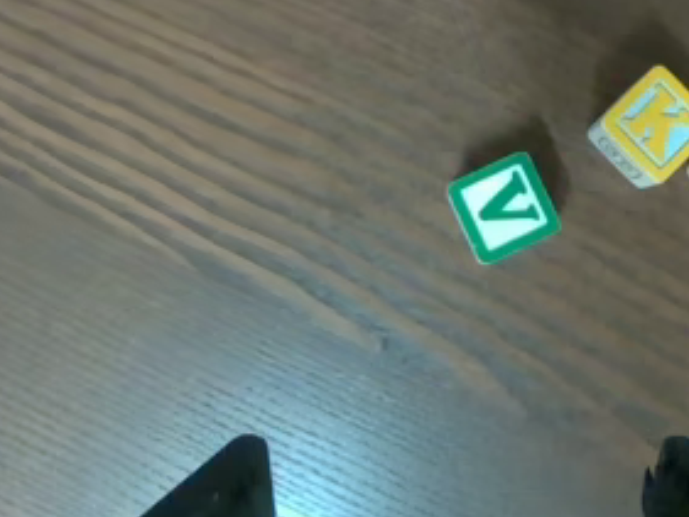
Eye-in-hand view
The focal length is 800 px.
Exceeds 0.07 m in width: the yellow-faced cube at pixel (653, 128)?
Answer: No.
